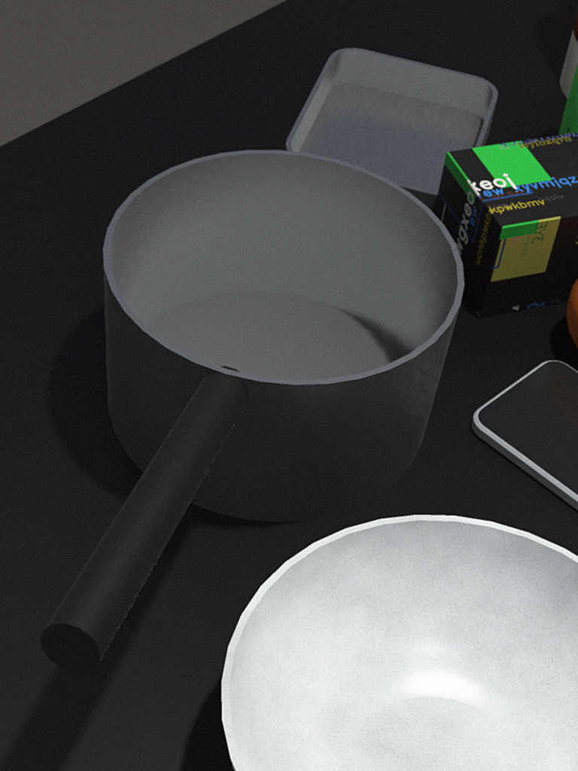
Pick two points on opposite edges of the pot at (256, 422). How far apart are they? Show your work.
Real size: about 15.5 cm
Endpoints: (108, 399), (418, 449)
Apparent size = sqrt((418 - 108)^2 + (449 - 399)^2) = 314 px
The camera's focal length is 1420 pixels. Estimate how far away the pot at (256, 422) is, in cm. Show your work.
Distance from the camera = focal length * real size / apparent size = 1420 * 15.5 / 314 = 70.1 cm
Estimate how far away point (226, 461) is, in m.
0.65
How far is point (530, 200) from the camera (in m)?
0.77
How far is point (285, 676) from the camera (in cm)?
59.0
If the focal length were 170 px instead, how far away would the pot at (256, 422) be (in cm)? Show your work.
Distance from the camera = focal length * real size / apparent size = 170 * 15.5 / 314 = 8.4 cm
